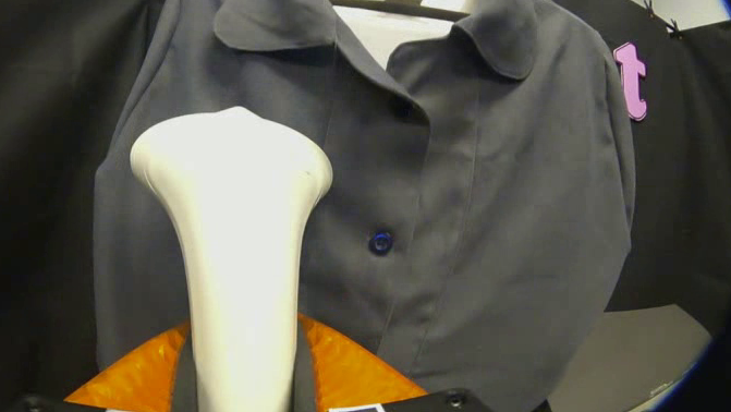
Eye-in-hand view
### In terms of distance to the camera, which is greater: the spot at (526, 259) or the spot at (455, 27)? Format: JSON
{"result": "spot at (526, 259)"}

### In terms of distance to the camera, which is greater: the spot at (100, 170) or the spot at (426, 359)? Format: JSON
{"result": "spot at (426, 359)"}

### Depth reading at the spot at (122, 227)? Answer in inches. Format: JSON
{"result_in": 7.8}

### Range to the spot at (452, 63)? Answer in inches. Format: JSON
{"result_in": 8.9}

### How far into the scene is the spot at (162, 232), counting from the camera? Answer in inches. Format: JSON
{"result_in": 8.2}

